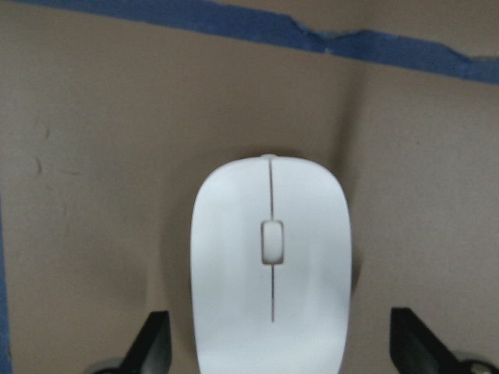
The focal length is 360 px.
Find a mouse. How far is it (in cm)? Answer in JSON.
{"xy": [270, 237], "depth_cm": 12.4}
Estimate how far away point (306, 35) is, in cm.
12.2
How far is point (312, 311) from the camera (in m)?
0.132
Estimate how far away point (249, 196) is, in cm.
12.4
